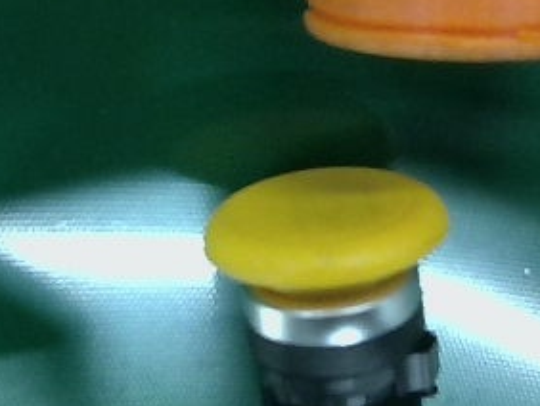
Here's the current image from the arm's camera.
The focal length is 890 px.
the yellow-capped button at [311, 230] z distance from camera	13.3 cm.
